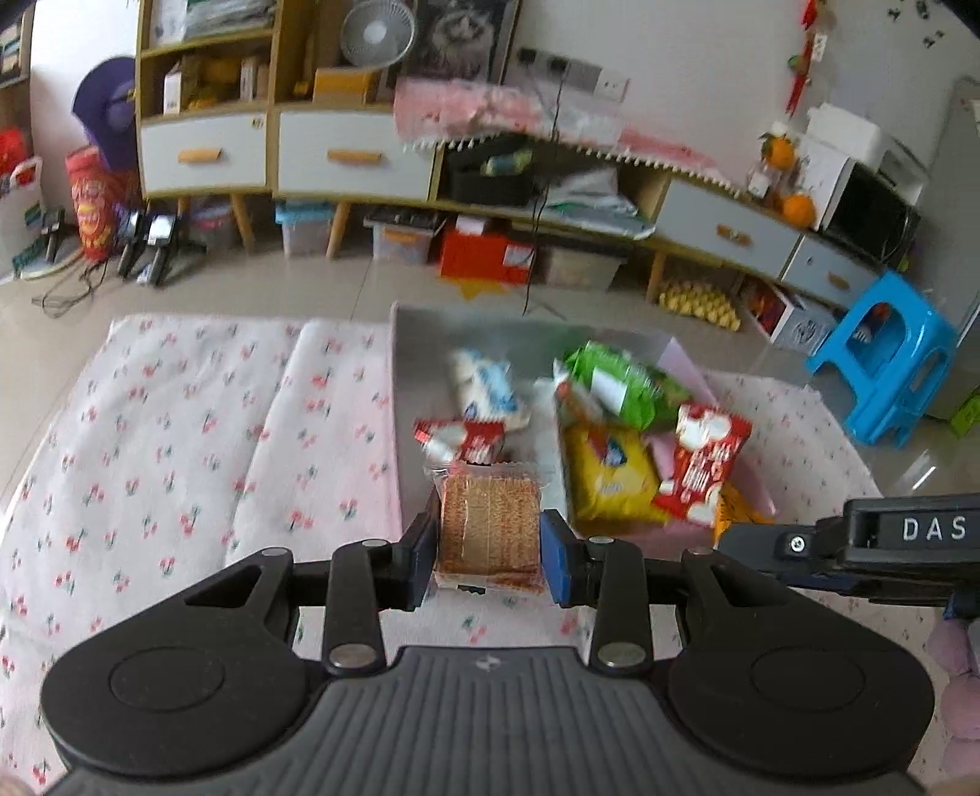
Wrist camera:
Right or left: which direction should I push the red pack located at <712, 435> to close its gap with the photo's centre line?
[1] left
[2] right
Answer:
1
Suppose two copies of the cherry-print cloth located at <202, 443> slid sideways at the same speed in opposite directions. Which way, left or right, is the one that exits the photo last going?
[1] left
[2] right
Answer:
2
